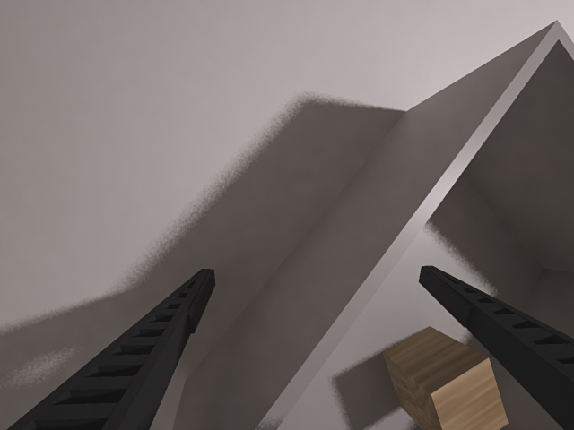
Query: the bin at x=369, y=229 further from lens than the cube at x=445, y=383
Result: no
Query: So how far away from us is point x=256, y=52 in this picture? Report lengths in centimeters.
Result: 13.1 centimeters
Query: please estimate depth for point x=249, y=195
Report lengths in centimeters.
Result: 12.9 centimeters
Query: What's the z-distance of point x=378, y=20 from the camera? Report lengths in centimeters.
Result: 14.9 centimeters
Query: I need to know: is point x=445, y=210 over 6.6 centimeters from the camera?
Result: yes
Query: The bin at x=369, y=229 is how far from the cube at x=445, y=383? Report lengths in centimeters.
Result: 8.9 centimeters
